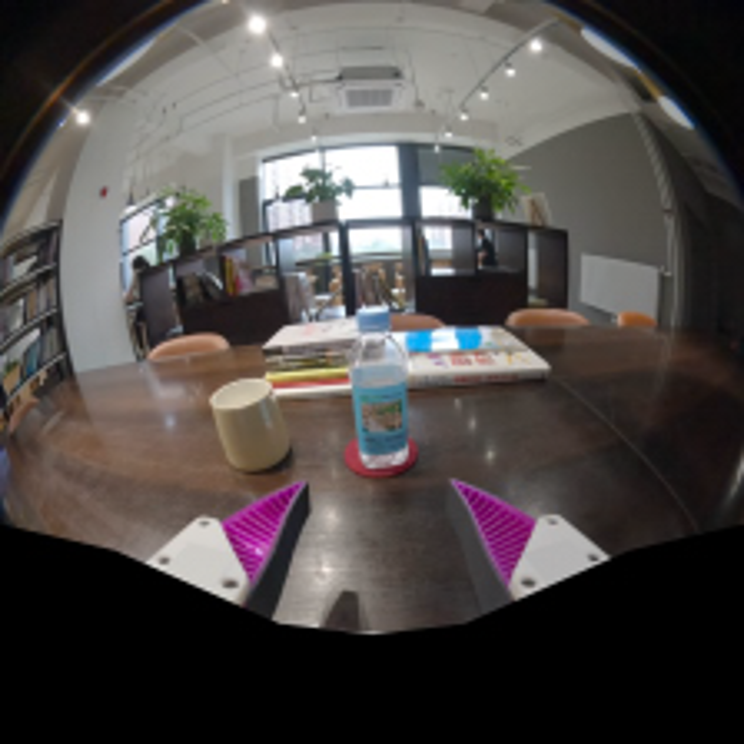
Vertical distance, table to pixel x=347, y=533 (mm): 0
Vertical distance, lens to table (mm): 231
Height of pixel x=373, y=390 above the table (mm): 102
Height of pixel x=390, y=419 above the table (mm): 68
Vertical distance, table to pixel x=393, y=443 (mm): 38
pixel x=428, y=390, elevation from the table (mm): 0
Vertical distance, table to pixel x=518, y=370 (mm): 22
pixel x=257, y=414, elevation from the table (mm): 74
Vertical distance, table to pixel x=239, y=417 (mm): 78
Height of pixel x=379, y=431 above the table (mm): 56
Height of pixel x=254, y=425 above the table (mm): 62
